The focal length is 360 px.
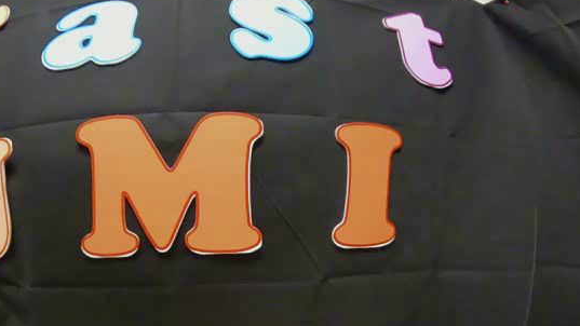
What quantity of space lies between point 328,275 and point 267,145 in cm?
30.4

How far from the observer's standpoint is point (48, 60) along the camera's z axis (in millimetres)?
541

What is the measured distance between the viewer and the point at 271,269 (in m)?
0.604

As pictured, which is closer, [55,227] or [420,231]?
[55,227]

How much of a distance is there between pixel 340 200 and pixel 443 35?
589 mm

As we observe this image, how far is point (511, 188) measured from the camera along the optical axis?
30.15 inches

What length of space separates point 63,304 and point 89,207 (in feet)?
0.741

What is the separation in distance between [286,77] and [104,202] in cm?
42.6

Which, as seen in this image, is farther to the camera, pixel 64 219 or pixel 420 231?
pixel 420 231

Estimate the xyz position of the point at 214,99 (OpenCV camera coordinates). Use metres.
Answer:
(-0.130, -0.135, 0.614)

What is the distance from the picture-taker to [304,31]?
684mm

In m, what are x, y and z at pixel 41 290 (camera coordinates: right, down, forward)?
(-0.472, 0.246, 0.488)

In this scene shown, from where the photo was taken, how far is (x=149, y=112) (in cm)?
57.9

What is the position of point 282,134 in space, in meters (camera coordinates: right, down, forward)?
(-0.012, -0.060, 0.637)

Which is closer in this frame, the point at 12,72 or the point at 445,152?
the point at 12,72

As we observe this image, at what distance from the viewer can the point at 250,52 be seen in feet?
2.122

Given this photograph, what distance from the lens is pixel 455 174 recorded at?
73.5 cm

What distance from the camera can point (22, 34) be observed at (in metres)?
0.528

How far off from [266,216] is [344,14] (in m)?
0.542

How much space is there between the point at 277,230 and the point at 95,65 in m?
0.498

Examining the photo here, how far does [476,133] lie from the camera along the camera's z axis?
0.765m
